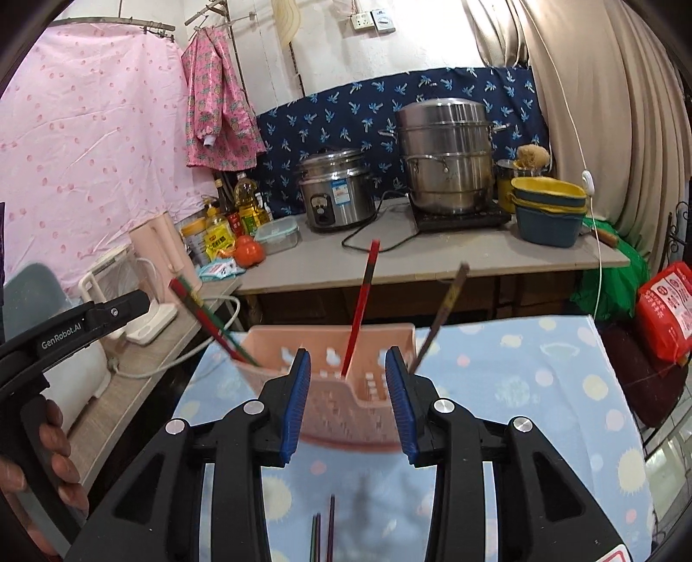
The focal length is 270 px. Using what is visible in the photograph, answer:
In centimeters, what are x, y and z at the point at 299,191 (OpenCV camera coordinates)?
(-22.6, -45.8, 116.3)

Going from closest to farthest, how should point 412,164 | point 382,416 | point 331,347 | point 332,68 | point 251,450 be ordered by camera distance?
point 251,450 < point 382,416 < point 331,347 < point 412,164 < point 332,68

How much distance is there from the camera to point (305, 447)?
302 mm

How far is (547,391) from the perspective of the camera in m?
0.271

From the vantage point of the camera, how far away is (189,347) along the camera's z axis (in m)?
0.527

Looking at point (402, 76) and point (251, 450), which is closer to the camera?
point (251, 450)

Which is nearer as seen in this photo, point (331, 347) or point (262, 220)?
point (331, 347)

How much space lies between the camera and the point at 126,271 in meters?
0.466

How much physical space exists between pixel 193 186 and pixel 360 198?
2.347ft

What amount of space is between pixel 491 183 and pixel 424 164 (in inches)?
8.51

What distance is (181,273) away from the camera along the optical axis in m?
0.609

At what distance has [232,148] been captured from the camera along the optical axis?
962 mm

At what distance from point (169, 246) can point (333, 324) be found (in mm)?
540

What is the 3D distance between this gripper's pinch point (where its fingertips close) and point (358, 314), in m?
0.123

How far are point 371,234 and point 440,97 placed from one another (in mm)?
630

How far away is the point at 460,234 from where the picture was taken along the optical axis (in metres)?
0.688

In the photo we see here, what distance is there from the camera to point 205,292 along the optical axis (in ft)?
2.120

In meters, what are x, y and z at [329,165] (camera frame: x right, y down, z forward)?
(-0.059, -0.393, 0.778)

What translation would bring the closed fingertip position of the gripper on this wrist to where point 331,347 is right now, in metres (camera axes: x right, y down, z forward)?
(-0.019, 0.025, 0.156)

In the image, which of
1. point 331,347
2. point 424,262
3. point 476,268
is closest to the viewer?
point 331,347

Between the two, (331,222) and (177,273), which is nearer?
(177,273)

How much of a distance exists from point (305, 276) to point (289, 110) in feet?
2.538

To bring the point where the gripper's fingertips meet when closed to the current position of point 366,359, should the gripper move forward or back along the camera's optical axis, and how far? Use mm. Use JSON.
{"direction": "forward", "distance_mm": 149}

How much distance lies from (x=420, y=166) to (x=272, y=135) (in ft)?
2.332

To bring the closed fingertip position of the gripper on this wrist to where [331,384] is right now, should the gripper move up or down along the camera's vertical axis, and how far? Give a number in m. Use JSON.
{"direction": "down", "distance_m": 0.043}

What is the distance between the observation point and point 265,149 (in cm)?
101.5

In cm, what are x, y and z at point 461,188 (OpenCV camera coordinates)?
(30.5, -27.6, 63.8)
